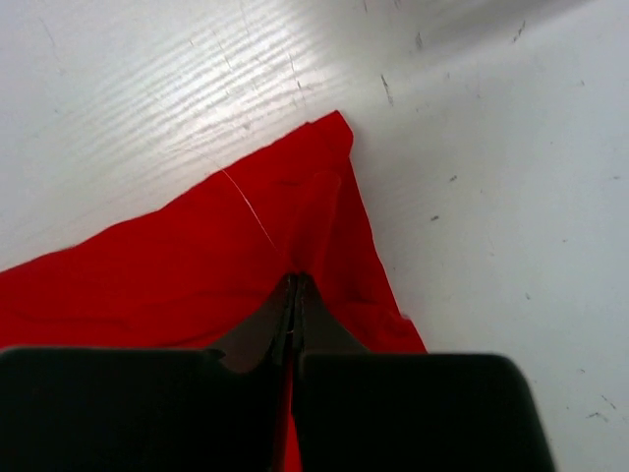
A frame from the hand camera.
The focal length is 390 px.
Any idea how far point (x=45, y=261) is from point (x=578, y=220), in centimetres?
28.5 centimetres

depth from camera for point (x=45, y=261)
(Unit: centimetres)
20.2 centimetres

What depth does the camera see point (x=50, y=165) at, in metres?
0.189 metres

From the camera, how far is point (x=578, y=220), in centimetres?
20.4 centimetres

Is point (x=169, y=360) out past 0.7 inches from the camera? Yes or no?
yes

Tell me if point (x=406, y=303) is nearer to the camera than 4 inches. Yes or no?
no

